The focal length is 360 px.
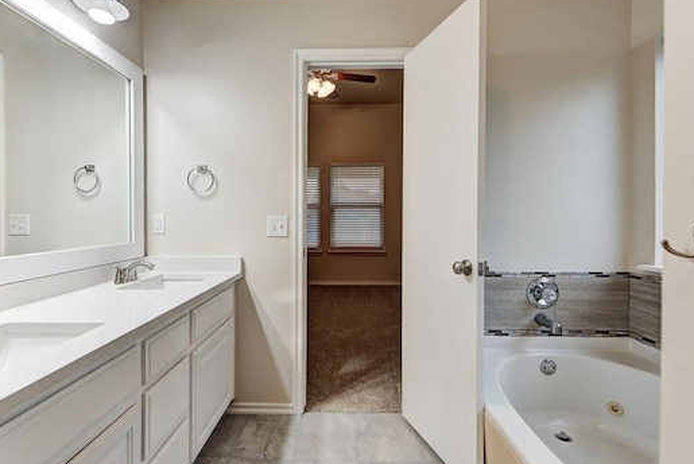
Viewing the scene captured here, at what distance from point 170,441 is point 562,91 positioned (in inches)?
95.2

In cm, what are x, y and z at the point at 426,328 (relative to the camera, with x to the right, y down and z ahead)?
(38, 47, 176)

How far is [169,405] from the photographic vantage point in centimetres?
124

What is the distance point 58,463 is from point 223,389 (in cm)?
107

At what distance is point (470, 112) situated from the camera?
145 cm

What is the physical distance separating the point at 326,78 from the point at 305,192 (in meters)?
1.64

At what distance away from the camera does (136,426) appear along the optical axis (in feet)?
3.43

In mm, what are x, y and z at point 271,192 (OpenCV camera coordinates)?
(-435, -228, 2015)

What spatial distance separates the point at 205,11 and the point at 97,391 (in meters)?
1.99

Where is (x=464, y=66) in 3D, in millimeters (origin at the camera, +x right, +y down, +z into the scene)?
(475, -676, 1479)

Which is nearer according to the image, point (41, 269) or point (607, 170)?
point (41, 269)

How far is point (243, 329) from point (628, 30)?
2655 millimetres

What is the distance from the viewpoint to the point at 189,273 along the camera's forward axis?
6.47ft

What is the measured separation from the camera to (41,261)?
132 cm

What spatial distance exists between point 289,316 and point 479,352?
104 centimetres

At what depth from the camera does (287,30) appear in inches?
78.2

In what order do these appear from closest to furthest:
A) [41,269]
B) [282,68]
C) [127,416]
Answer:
[127,416] → [41,269] → [282,68]

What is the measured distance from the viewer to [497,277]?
196 cm

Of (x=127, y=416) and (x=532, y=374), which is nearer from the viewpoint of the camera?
(x=127, y=416)

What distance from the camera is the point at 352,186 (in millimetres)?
5341

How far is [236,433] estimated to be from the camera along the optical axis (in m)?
1.84

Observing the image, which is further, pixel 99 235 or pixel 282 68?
pixel 282 68

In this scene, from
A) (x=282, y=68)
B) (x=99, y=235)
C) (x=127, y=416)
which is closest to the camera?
(x=127, y=416)
